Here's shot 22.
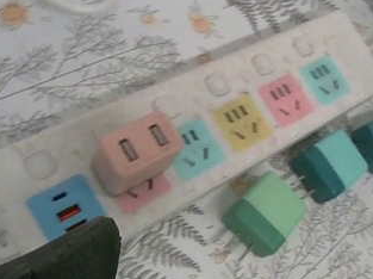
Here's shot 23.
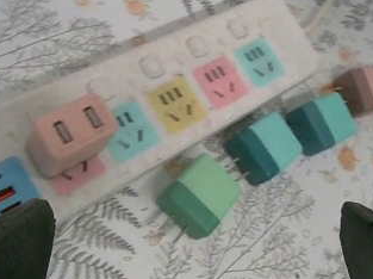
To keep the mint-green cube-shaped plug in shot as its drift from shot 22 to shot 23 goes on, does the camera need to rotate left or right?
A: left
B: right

A

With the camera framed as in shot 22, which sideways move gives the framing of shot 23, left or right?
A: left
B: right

B

